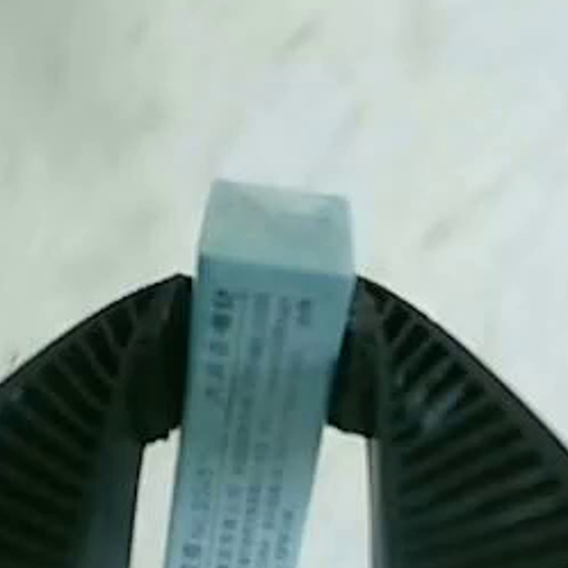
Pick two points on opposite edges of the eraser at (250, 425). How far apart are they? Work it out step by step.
True span ≈ 1.7 cm
Edge pixels: (184, 417), (322, 434)
Apparent span = √((322 - 184)² + (434 - 417)²) = 139 px
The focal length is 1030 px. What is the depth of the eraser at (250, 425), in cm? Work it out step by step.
Distance = focal length × true span / apparent span = 1030 × 1.7 / 139 = 12.6 cm
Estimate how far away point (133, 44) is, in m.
0.219
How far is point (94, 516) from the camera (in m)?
0.092
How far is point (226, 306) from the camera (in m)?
0.118
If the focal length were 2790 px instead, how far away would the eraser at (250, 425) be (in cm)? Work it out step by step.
Distance = focal length × true span / apparent span = 2790 × 1.7 / 139 = 34.1 cm
